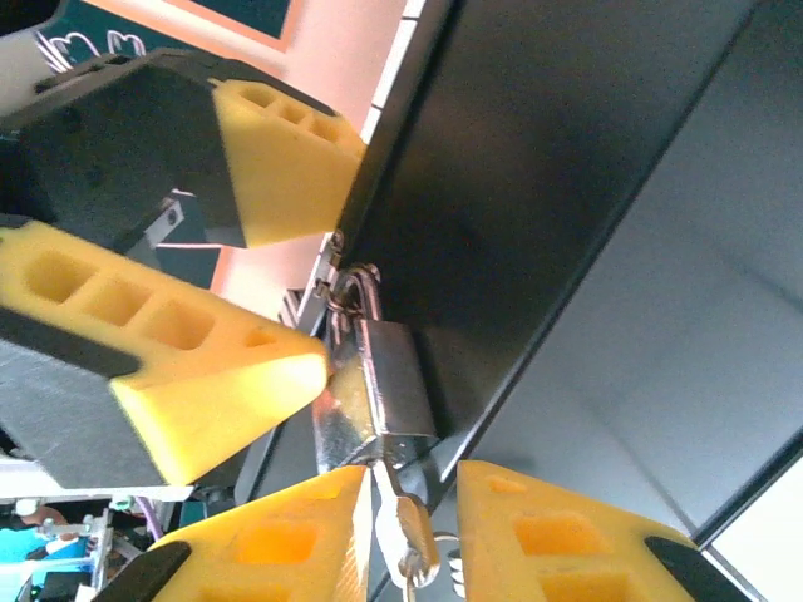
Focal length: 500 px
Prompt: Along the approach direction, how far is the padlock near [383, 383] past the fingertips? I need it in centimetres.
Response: Close to 1.3 centimetres.

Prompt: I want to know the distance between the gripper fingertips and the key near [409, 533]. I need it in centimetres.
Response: About 0.9 centimetres.

